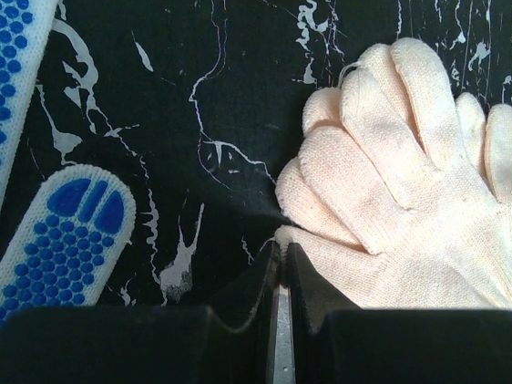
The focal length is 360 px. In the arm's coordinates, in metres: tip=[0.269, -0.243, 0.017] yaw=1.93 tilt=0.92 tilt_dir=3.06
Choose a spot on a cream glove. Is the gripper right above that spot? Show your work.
Cream glove: pixel (414, 230)
Spot straight below the gripper: (275, 247)
Error right in the picture ≈ 0.068 m
Error up in the picture ≈ 0.005 m
Picture right, in the arm's axes = (cos(yaw), sin(yaw)) = (cos(1.93), sin(1.93)) = (-0.352, 0.936)
Picture up, in the arm's axes = (-sin(yaw), cos(yaw)) = (-0.936, -0.352)
Move = error right * picture right + error up * picture up = 0.068 * (-0.352, 0.936) + 0.005 * (-0.936, -0.352) = (-0.029, 0.062) m
Goal = tip + move = (0.269, -0.243) + (-0.029, 0.062) = (0.240, -0.181) m
Length of the move = sqrt((-0.029)^2 + 0.062^2) = 0.068 m
Lined up (within 0.02 m)? 0.068 >= 0.02, so no
